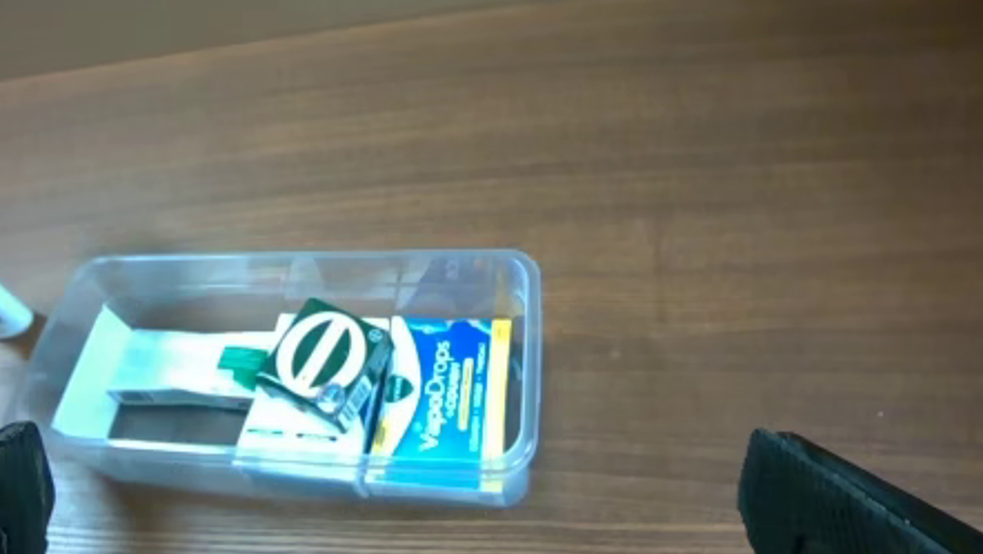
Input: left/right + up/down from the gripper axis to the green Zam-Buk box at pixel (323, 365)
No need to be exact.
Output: 56mm left / 202mm down
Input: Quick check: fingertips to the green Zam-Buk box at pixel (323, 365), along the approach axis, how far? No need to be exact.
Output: Approximately 280mm
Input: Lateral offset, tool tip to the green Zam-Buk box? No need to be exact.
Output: 56mm left
